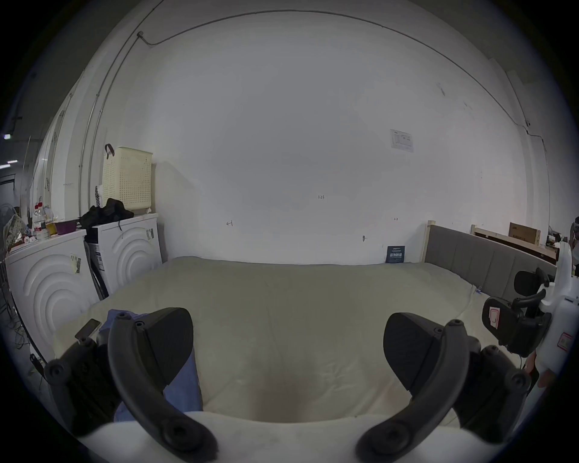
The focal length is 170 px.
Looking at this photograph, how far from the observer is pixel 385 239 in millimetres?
1204

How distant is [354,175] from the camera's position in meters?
1.122

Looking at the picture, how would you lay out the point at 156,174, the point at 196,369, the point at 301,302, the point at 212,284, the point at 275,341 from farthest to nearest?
the point at 156,174
the point at 212,284
the point at 301,302
the point at 275,341
the point at 196,369

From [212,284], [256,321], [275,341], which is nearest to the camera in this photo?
[275,341]

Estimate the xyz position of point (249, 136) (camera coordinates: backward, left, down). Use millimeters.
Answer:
(-1073, 289, -683)

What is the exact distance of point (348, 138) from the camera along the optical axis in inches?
42.16

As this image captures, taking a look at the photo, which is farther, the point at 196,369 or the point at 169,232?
the point at 169,232

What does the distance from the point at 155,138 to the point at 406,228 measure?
2.300 meters

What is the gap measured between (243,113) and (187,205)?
2.705 ft

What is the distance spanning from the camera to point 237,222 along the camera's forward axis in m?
1.189

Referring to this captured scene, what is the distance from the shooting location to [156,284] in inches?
28.04

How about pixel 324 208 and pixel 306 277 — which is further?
pixel 324 208

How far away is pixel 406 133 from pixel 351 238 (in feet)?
3.335

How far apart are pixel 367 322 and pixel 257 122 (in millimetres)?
1345

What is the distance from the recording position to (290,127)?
1061 mm

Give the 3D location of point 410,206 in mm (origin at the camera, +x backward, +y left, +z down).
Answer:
(-1155, -976, -206)

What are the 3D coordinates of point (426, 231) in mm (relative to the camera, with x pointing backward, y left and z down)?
(-1145, -1155, -6)

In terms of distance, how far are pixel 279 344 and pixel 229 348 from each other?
0.156m

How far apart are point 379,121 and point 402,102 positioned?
0.389 meters

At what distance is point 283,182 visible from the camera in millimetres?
1137

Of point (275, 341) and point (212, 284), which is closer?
point (275, 341)

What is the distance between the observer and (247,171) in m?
1.124

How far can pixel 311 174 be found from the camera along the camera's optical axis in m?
1.124
